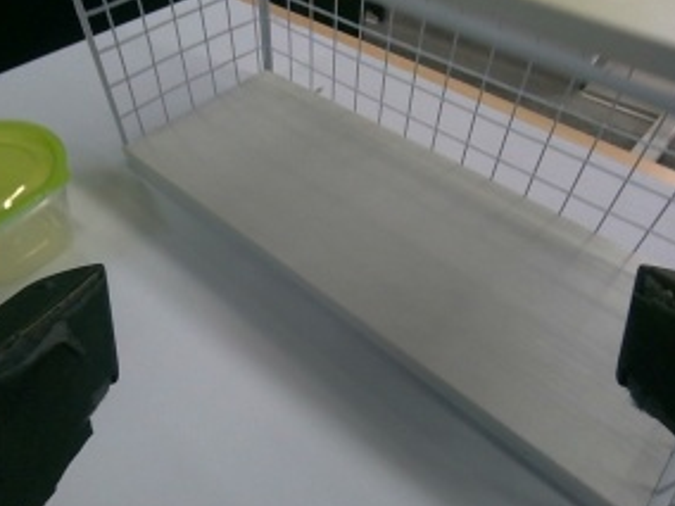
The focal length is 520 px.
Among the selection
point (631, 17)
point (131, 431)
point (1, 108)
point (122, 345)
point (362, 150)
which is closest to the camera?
point (631, 17)

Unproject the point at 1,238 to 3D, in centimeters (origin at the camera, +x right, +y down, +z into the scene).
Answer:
(-19.3, -0.8, 28.7)

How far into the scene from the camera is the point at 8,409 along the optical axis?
2.35 inches

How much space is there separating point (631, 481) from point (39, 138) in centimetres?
37.0

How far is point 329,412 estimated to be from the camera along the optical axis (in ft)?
0.883

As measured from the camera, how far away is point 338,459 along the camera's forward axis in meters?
0.253

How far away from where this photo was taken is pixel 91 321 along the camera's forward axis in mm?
78

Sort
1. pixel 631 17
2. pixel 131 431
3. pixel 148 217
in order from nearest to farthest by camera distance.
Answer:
pixel 631 17
pixel 131 431
pixel 148 217

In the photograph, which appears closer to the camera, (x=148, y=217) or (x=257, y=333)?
(x=257, y=333)

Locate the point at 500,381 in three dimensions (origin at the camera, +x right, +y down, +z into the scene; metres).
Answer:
(0.083, 0.065, 0.266)

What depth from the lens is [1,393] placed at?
0.059m

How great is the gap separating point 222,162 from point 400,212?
0.134 metres

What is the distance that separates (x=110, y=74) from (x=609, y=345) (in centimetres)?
46.0

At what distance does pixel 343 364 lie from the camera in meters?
0.287

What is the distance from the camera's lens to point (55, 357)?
0.226ft

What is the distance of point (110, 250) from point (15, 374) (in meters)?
0.298

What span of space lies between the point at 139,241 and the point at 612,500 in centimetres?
30.2

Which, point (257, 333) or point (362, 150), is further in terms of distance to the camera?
point (362, 150)

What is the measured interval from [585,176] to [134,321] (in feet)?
1.102

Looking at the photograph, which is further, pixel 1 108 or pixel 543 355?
pixel 1 108

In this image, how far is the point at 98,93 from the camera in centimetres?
45.5

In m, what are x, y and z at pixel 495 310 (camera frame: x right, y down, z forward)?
(0.089, 0.032, 0.295)

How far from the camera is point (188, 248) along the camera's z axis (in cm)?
33.9
